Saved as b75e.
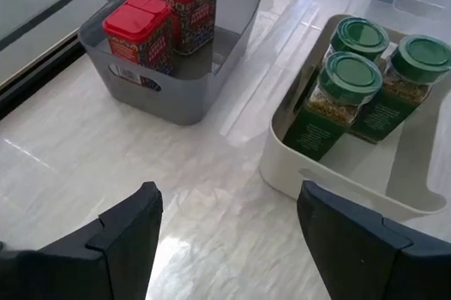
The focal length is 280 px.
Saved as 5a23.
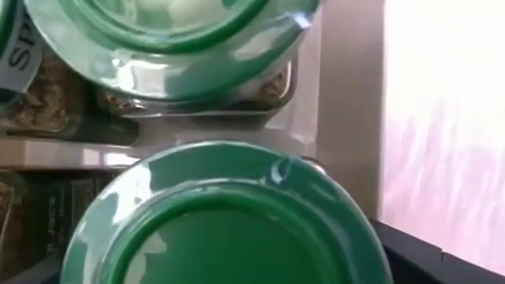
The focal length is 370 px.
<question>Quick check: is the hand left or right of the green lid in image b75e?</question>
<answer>Left.</answer>
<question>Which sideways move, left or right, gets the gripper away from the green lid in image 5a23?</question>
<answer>Right.</answer>
